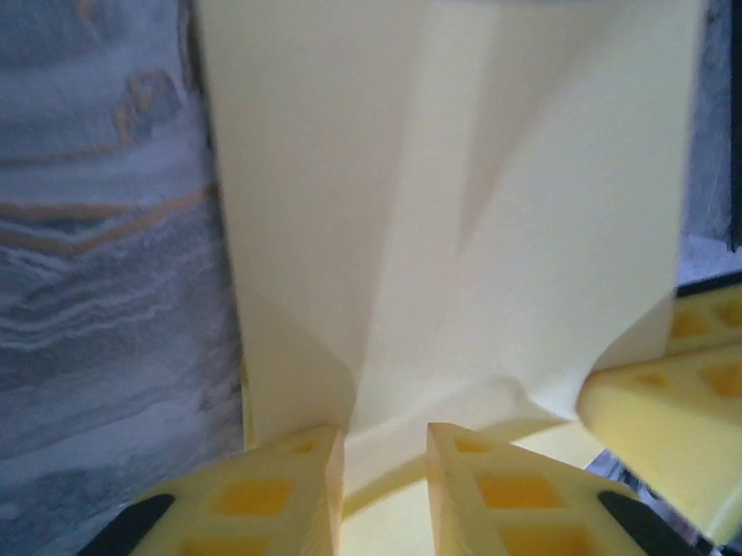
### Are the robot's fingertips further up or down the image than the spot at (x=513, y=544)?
Up.

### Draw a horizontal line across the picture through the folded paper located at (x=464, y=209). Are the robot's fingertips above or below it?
Below.

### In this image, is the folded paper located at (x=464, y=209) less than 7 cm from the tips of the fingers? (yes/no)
Yes.

